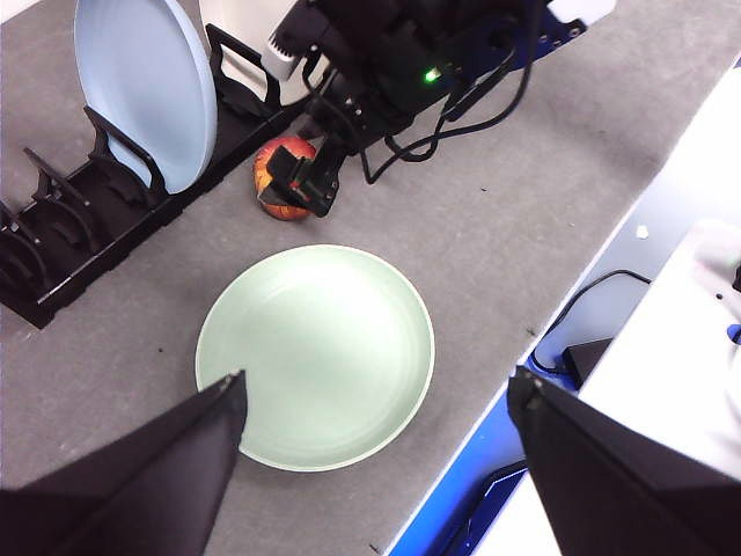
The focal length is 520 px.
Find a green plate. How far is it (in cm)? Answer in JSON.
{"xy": [315, 356], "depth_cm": 46.5}
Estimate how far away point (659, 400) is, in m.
0.438
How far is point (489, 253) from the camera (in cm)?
51.3
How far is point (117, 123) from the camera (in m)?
0.535
